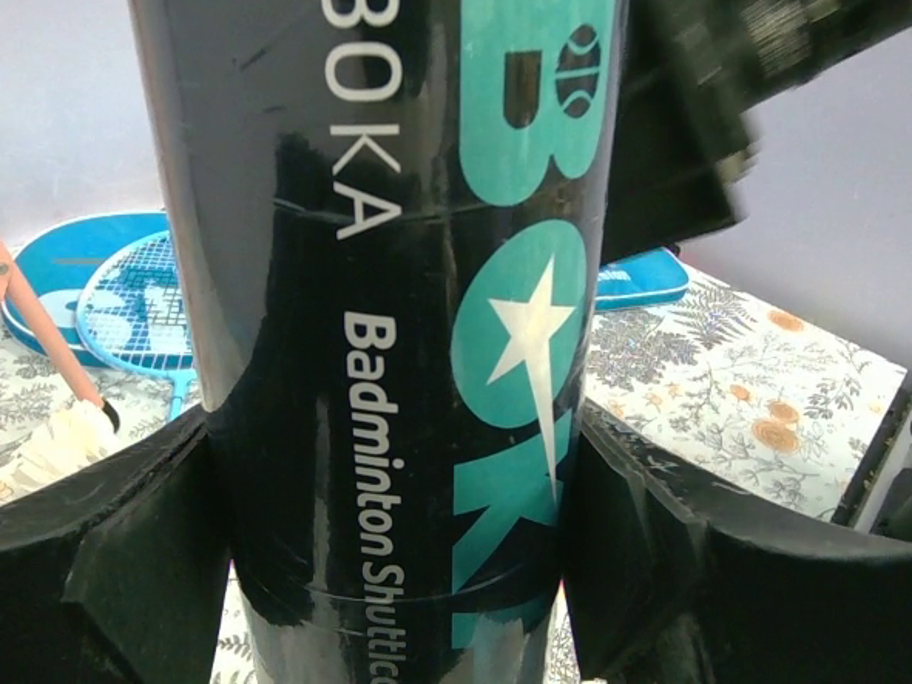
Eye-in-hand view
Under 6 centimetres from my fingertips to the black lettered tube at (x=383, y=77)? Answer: No
